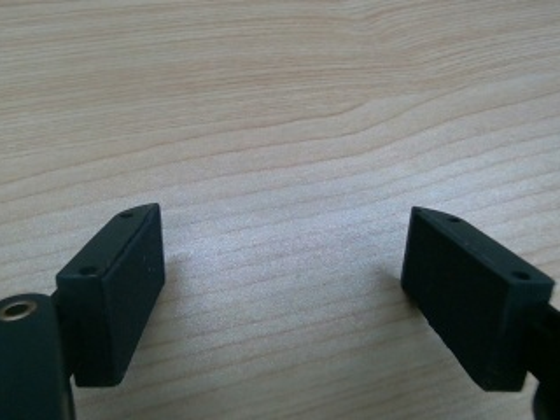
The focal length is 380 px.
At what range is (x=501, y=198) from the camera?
0.129 m

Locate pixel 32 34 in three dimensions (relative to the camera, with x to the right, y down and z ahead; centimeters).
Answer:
(-10.4, -7.4, 15.1)

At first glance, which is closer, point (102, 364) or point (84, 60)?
point (102, 364)

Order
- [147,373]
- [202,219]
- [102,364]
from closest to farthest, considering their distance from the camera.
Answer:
1. [102,364]
2. [147,373]
3. [202,219]

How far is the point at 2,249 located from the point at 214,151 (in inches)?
2.84

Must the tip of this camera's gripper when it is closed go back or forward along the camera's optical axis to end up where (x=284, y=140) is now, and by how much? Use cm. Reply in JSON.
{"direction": "forward", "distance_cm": 2.0}

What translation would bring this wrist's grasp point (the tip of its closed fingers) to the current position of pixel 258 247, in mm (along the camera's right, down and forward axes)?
(-7, 4, 1)

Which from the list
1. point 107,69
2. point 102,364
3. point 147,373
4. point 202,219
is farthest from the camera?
point 107,69

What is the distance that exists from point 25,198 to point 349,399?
113mm

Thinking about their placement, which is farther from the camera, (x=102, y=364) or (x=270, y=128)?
(x=270, y=128)

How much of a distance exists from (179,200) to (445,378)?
90 millimetres

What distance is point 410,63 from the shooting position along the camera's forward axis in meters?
0.157

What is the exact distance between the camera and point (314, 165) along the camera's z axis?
13.0cm

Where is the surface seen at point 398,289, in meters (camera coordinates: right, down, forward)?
(0.034, 0.023, 0.112)

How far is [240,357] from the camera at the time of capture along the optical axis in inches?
3.91

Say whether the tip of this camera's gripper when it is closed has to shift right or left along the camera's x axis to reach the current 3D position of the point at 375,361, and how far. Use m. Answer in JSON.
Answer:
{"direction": "right", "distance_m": 0.025}

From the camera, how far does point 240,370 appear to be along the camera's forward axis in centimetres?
9.8

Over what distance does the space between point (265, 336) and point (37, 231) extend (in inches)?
2.99

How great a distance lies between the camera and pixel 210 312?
10.4cm

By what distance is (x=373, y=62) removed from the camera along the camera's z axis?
0.512 feet

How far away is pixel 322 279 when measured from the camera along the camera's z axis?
11.2 centimetres

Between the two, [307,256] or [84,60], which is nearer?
[307,256]

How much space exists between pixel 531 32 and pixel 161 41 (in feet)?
0.515

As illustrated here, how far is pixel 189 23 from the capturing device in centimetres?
16.0

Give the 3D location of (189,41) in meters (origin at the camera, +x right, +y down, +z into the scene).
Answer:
(-0.038, -0.070, 0.155)

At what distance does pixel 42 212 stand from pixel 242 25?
11.0 cm

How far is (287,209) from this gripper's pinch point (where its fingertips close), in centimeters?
1.1
